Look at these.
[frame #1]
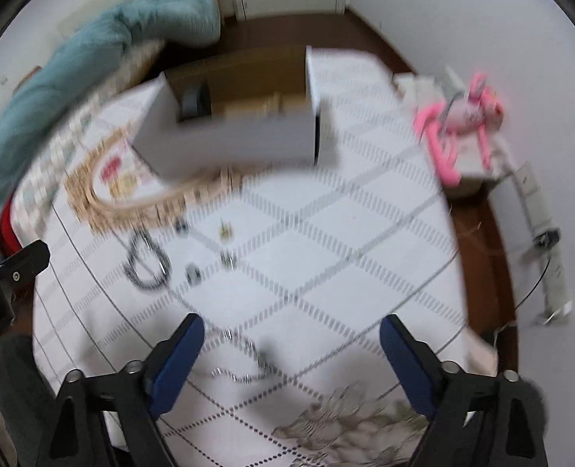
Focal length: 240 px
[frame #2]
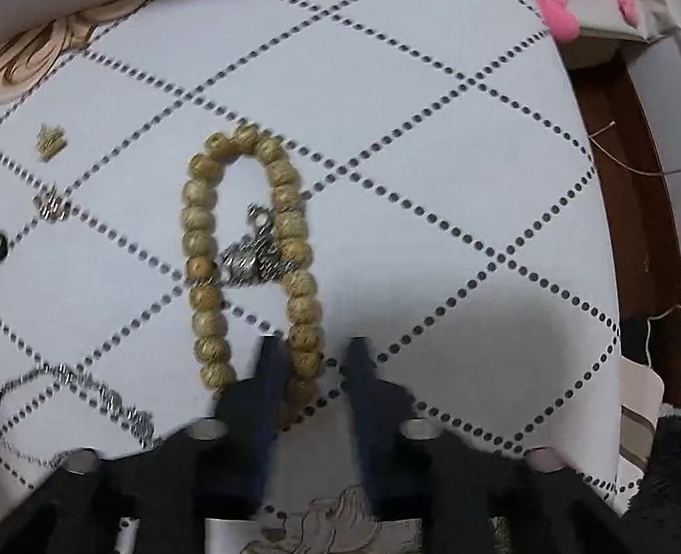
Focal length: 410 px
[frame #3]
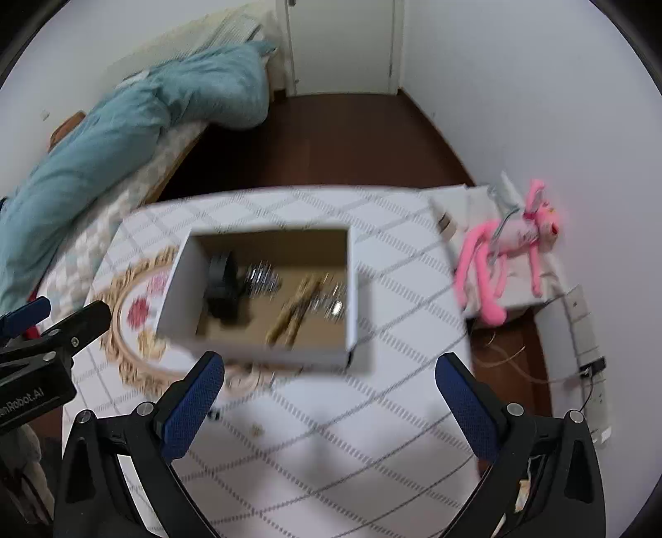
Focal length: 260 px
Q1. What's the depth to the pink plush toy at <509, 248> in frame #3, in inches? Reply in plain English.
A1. The depth is 22.7 inches.

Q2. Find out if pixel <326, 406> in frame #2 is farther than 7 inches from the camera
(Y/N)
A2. N

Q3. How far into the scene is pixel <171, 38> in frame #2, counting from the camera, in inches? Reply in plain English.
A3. Somewhere near 5.3 inches.

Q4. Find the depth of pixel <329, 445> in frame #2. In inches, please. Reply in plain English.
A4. Depth: 5.1 inches.

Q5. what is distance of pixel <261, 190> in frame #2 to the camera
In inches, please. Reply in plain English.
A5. Looks like 5.2 inches.

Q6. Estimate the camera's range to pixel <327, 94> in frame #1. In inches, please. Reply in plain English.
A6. I'd estimate 11.0 inches.

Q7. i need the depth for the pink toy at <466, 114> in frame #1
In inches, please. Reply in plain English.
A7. Depth: 19.4 inches.

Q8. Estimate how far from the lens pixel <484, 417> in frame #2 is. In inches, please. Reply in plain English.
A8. Approximately 5.2 inches.

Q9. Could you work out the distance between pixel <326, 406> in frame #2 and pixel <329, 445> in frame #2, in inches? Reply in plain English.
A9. About 0.5 inches apart.

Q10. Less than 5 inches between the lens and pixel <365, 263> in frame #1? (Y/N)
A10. N

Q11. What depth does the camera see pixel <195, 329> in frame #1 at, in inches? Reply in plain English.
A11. Close to 3.9 inches.

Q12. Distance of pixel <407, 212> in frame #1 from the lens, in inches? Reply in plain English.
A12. Approximately 8.2 inches.

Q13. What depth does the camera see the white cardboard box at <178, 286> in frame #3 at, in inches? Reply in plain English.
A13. 9.0 inches from the camera.

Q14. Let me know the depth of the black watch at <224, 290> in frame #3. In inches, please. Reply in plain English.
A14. The black watch at <224, 290> in frame #3 sits about 9.2 inches away.

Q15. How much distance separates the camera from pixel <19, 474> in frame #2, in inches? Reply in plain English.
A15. The camera is 4.7 inches from pixel <19, 474> in frame #2.

